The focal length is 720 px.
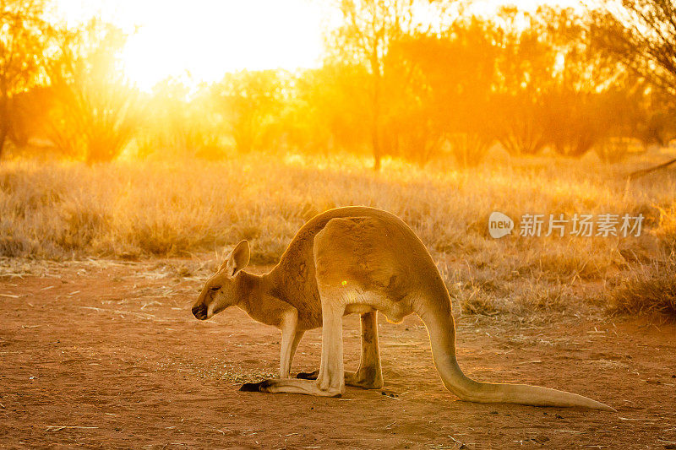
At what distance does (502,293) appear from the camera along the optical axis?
23.6 feet

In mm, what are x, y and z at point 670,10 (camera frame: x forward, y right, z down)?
(14430, 6687, -4316)

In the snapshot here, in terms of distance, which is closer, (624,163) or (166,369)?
(166,369)

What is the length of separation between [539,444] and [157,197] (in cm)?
852

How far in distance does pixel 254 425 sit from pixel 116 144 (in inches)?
653

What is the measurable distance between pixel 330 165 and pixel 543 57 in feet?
45.1

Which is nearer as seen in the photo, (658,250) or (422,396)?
(422,396)

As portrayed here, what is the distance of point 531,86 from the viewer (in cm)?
2767

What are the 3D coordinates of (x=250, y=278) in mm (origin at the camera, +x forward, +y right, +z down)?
(4344, -529, 322)

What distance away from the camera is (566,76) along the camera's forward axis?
27.8 m

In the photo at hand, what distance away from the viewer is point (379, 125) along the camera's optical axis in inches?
1026

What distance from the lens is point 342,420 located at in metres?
3.65

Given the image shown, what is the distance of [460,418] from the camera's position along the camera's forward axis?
3695 mm

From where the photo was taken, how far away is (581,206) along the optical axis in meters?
11.8

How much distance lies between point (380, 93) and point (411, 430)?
20.0 metres

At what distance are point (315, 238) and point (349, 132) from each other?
3255 cm

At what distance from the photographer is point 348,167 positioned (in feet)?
56.5

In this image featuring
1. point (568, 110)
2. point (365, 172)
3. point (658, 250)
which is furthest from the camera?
point (568, 110)

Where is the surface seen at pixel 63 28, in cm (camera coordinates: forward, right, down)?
(1831, -700, -503)

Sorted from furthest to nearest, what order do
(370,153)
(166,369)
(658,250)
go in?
(370,153) > (658,250) > (166,369)

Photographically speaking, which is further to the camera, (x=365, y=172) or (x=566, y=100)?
(x=566, y=100)

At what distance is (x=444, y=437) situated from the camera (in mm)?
3402

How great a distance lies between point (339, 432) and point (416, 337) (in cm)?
251
